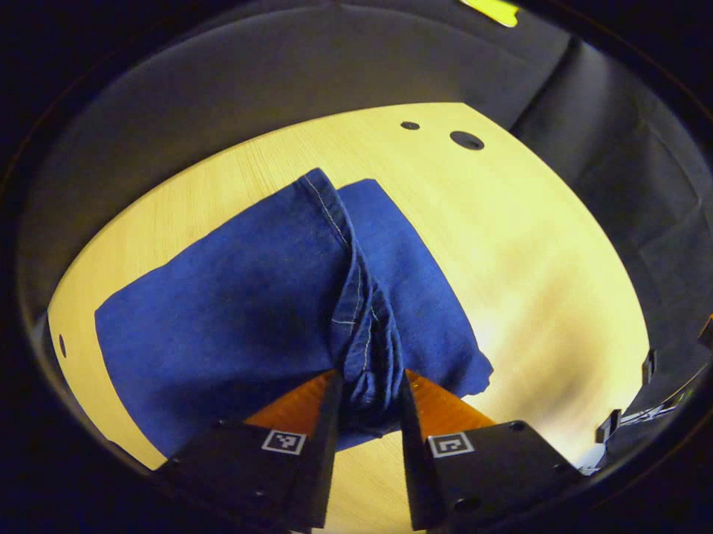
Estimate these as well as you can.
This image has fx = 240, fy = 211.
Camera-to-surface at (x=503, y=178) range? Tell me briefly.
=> Estimated at 25.6 cm.
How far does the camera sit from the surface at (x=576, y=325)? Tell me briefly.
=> 18.8 cm.
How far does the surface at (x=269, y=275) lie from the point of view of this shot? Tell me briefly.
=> 18.0 cm from the camera.
